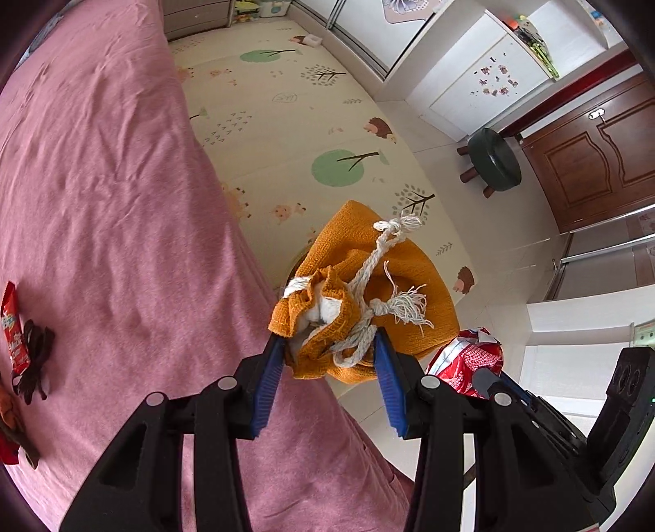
checking depth order, the surface at <464, 368> or the surface at <537, 276> nearer the camera?
surface at <464, 368>
Which of the surface at <389, 465> or the surface at <234, 210> is the shorter distance from the camera?
surface at <389, 465>
what depth is the surface at <455, 357> at
Answer in mm. Leave out the unit.
159
Depth of the surface at <256, 105> from the viewer (mm)? Leave out the unit.
788
In this picture, how far from the camera is the surface at <319, 82> (mm)? Leave out the unit.
906
